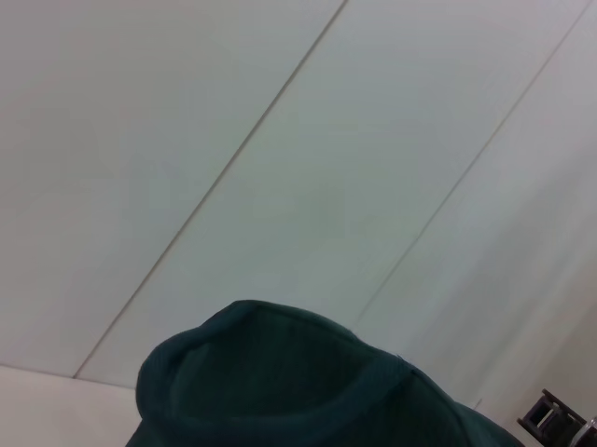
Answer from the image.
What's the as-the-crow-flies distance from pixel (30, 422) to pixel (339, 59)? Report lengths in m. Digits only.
0.407

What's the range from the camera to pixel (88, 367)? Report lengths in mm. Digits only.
537

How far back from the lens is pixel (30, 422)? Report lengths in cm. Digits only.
43.2

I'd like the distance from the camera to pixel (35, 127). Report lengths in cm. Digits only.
39.6

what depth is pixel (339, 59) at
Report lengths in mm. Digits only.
544

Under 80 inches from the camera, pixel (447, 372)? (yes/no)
Yes

